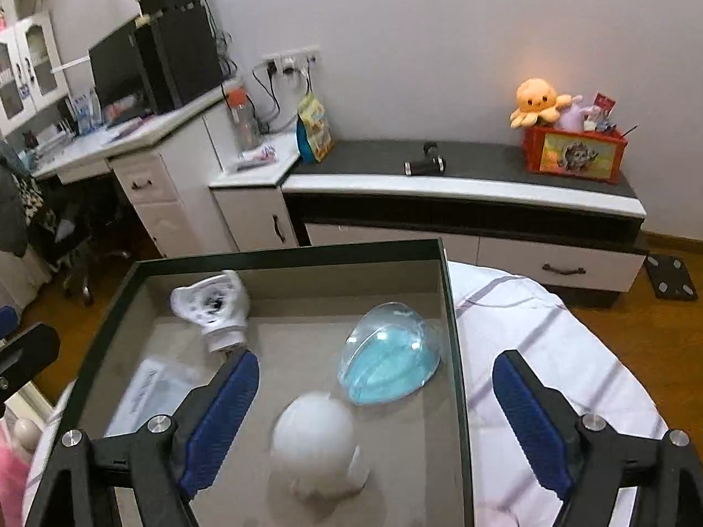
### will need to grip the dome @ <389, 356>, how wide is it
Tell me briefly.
My estimate is 7.4 cm.

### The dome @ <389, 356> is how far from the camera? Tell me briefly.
Close to 22.2 cm.

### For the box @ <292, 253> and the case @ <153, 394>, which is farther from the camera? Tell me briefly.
It would be the box.

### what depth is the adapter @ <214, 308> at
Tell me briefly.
About 24.0 cm from the camera.

